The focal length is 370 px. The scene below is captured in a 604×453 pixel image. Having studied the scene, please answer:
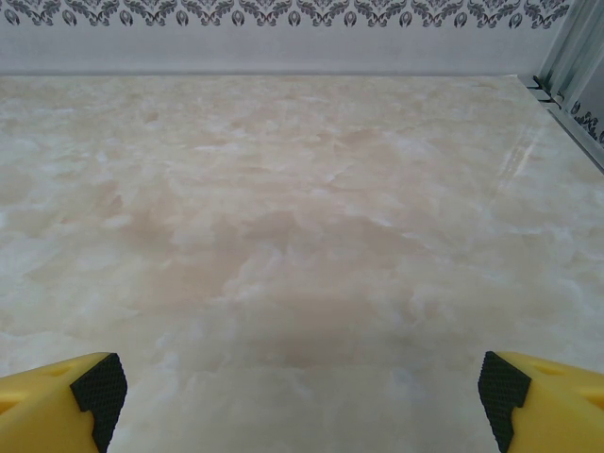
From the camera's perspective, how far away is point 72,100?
35.5 cm

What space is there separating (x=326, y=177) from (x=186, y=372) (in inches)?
6.58

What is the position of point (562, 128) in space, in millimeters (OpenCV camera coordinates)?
(238, -93, 336)

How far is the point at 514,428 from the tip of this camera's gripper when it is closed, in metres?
0.05

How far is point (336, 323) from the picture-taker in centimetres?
20.0

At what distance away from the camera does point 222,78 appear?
0.39 meters

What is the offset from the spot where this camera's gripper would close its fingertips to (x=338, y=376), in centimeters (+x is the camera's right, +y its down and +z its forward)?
(1.7, 3.6, 8.7)

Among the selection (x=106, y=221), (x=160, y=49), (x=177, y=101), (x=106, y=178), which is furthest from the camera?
(x=160, y=49)

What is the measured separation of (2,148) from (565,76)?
22.07 inches

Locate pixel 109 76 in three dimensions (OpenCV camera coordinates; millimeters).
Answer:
(-205, -163, 391)

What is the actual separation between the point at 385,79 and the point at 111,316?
0.34 metres

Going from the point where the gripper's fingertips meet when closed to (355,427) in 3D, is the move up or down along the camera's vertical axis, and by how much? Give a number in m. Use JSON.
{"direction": "down", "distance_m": 0.053}

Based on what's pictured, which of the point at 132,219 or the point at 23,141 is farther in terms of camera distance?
the point at 23,141

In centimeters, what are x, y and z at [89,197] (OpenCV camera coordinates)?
(-15.2, -2.3, 26.3)

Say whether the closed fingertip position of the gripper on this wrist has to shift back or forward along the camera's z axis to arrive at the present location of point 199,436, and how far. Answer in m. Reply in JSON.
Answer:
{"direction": "forward", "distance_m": 0.068}

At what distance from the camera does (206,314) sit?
0.20 m

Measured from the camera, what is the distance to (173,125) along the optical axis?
32.8 centimetres

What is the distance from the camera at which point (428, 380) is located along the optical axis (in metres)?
0.18

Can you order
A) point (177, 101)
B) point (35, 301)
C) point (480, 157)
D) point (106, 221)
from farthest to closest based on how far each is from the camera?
point (177, 101)
point (480, 157)
point (106, 221)
point (35, 301)

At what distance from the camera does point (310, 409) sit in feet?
0.56

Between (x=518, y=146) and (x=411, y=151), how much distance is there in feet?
0.31

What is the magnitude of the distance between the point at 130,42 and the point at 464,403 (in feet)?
1.47

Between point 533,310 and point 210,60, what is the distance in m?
0.39

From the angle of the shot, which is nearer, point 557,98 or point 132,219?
point 132,219

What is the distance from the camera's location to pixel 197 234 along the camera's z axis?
0.24 m

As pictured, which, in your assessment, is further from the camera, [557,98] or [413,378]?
[557,98]

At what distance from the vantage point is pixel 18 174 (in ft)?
0.92
